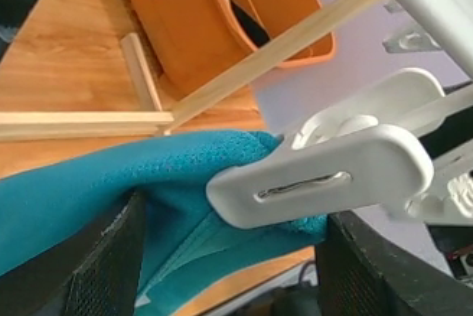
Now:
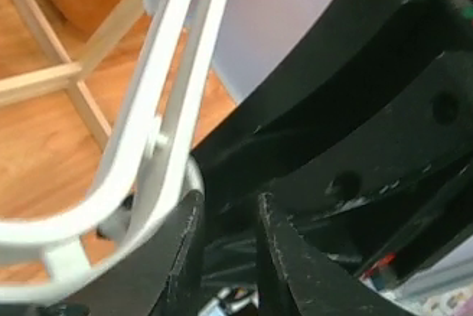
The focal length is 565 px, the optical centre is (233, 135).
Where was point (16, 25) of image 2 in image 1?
[120, 67]
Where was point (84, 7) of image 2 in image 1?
[183, 66]
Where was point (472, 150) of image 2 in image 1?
moved
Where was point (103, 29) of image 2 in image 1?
[206, 87]
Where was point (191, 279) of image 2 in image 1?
on the gripper
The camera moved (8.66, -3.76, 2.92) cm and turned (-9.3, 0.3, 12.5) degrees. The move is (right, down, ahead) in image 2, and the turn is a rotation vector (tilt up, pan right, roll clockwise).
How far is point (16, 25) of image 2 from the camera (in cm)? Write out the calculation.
In image 1: (120, 67)
Lens distortion: small
Corrected for the turn = (120, 67) rotated by (9.3, -0.3, -12.5) degrees = (91, 0)
Disparity in x = 91 - 16 = 75 px
Pixels from centre = 91 - 233 = -142 px
Depth = (focal length × move right - pixels from centre × move ahead) / disparity = (565 × 8.66 - (-142) × 2.92) / 75 = (4892.9 - (-414.64)) / 75 = 5307.54 / 75 = 70.8 cm
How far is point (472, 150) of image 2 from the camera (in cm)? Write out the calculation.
In image 1: it moved, so can't triangulate
Estimated depth ≈ 13.3 cm
